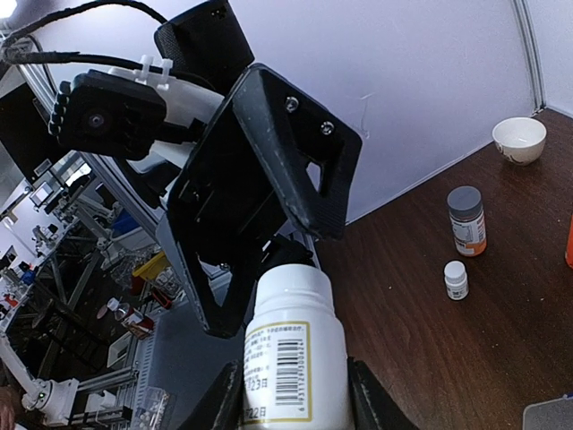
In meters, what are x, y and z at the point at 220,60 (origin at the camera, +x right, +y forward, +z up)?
(-0.048, 0.188, 0.105)

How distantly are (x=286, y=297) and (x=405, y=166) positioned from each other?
25.36 inches

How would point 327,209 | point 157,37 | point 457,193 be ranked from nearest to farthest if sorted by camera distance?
point 327,209 → point 157,37 → point 457,193

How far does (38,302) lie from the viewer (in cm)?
229.5

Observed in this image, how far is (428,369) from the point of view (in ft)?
1.11

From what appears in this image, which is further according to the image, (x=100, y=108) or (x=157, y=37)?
(x=157, y=37)

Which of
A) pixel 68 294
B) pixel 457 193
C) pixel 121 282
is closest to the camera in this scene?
pixel 457 193

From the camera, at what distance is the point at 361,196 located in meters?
0.69

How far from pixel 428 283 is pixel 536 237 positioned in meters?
0.20

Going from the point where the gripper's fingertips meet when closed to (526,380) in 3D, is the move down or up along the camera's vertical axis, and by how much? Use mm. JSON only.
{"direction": "down", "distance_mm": 148}

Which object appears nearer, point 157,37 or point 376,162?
point 157,37

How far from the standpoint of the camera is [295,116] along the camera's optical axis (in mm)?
133

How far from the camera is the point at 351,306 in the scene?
1.592 feet

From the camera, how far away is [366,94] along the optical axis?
0.57 metres

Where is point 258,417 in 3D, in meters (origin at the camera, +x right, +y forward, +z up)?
(-0.008, 0.064, -0.051)

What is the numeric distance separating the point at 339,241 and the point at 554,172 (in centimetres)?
47.2

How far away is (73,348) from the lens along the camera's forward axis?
2.39 metres

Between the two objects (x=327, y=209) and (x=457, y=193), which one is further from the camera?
(x=457, y=193)

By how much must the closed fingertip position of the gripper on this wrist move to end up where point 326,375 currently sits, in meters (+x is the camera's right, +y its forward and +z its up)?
(0.008, -0.021, 0.012)

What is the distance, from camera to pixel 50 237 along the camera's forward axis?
2.81m

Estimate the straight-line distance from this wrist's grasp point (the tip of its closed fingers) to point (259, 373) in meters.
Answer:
0.03

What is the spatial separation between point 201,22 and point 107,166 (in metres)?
0.51

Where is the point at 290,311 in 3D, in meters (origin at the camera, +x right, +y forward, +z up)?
(0.000, 0.086, -0.029)

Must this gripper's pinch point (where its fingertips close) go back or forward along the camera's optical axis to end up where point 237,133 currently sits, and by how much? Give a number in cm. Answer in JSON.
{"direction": "forward", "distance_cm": 5.3}

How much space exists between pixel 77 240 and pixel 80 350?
176.1 cm

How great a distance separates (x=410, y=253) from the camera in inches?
19.76
